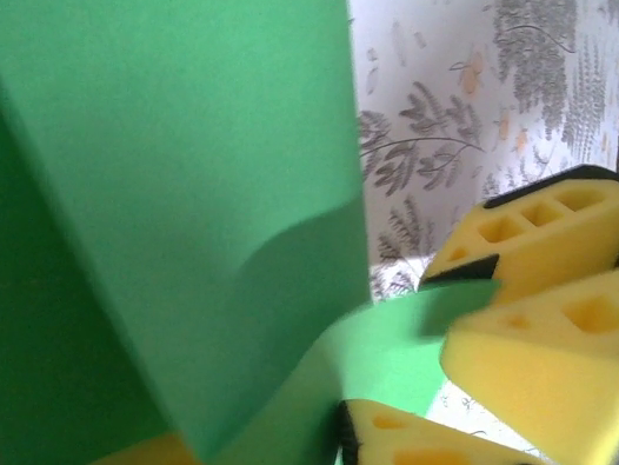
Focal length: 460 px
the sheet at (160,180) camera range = 0.080 metres
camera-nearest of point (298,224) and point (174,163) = point (174,163)
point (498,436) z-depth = 0.266 metres
